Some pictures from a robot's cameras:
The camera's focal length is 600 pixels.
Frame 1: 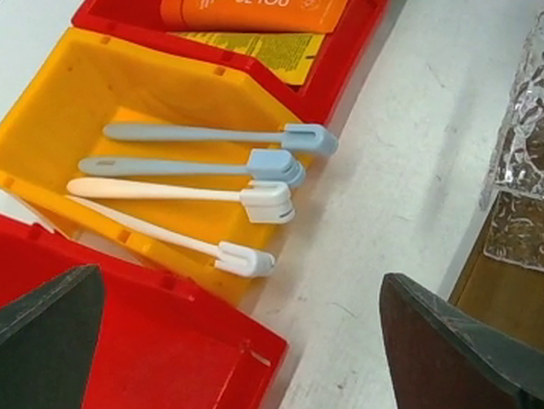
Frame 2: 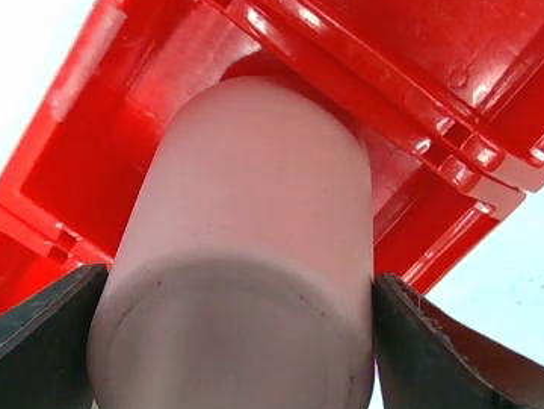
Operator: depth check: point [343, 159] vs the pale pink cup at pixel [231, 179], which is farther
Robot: point [343, 159]
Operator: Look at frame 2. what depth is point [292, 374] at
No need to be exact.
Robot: 12 cm
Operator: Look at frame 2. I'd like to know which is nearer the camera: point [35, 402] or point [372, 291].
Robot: point [35, 402]
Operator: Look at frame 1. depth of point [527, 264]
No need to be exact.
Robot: 32 cm
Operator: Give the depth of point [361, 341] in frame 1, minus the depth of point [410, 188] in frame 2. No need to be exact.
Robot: 6 cm
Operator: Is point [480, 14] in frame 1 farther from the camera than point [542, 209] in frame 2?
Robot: yes
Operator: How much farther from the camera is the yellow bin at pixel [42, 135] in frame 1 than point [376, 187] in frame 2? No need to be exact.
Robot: 10 cm
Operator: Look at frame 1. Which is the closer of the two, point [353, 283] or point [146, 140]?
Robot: point [353, 283]
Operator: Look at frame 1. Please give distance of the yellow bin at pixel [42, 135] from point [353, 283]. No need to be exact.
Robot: 22 cm
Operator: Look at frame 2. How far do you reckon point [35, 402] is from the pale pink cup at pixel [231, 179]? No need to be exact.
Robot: 6 cm
